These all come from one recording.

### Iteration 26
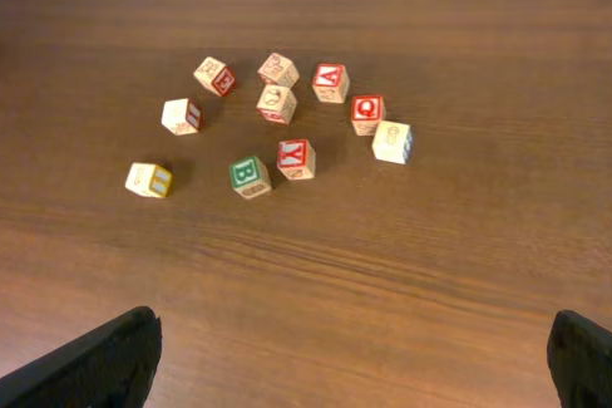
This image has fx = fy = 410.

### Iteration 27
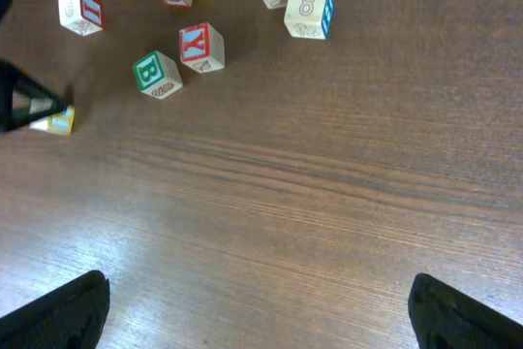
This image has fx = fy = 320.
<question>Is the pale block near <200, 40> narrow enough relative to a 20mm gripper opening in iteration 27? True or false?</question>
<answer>False.</answer>
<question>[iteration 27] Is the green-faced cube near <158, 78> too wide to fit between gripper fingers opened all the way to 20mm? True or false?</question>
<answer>True.</answer>
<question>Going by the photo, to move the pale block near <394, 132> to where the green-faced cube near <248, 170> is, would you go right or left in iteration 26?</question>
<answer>left</answer>
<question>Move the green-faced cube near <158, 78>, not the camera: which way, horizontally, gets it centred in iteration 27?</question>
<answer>right</answer>
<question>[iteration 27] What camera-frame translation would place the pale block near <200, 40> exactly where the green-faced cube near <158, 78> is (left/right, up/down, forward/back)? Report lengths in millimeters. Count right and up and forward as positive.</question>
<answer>[-43, -29, 15]</answer>
